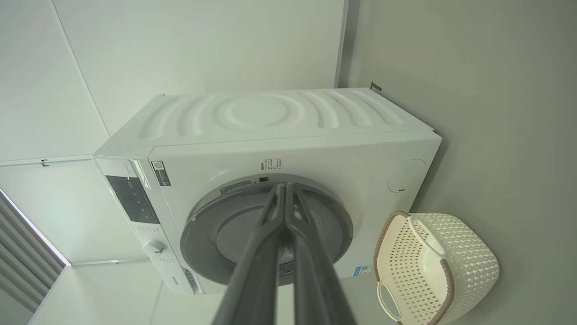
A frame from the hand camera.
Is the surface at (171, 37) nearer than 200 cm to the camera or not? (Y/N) Y
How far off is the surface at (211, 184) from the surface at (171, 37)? 65.3 cm
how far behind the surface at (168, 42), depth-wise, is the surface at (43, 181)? 18.4 cm
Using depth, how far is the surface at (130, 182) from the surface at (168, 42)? 60.7 cm
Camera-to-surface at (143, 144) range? 43.2 cm
